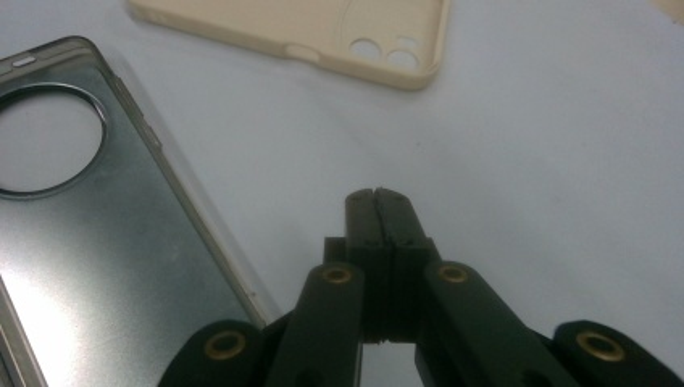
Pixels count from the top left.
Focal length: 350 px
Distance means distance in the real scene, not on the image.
point (133, 191) ↔ point (229, 300) distance	6cm
point (665, 92) z-depth	20cm
shallower of point (133, 191) and point (318, 47)	point (133, 191)
farther from viewpoint point (229, 300) vs point (644, 120)	point (644, 120)
point (318, 18) camera range	19cm
camera-to-point (346, 37) distance	19cm
